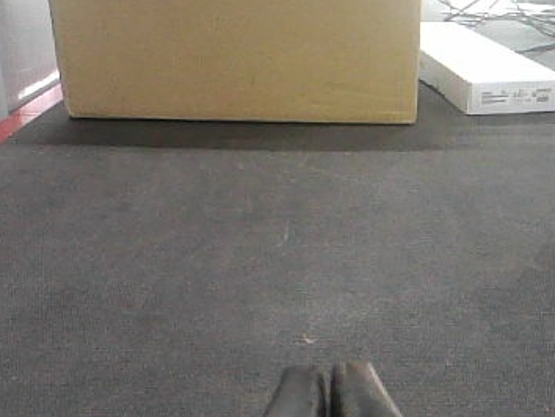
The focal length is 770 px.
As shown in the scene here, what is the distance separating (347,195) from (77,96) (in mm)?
436

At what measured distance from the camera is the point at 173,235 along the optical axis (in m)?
0.650

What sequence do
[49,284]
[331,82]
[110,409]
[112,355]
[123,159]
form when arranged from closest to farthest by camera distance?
[110,409] → [112,355] → [49,284] → [123,159] → [331,82]

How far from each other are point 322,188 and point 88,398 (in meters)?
0.377

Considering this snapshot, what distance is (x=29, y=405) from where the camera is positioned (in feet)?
1.402

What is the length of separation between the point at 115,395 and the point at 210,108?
1.989 feet

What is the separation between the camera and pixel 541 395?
419mm

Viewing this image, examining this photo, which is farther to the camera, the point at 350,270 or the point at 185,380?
the point at 350,270

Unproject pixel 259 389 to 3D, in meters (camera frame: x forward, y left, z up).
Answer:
(0.433, 0.010, -0.102)

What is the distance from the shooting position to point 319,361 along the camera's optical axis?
0.458m

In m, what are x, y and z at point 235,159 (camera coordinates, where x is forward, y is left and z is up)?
(0.851, 0.045, 0.054)

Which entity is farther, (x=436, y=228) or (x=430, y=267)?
(x=436, y=228)

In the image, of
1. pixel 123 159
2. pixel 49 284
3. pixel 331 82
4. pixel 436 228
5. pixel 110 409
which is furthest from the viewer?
pixel 331 82

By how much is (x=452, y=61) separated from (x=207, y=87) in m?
0.380

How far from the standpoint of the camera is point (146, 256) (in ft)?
1.997

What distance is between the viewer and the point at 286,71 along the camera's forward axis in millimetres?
966

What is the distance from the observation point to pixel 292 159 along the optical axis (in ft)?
2.782

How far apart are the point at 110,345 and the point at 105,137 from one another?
1.639 feet

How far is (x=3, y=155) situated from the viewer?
0.876 metres

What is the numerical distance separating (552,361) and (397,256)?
6.78 inches

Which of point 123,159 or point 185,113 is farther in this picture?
point 185,113

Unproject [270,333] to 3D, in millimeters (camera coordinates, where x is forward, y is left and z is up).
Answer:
(490, 4, -79)

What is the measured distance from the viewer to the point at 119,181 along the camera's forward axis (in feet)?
2.577
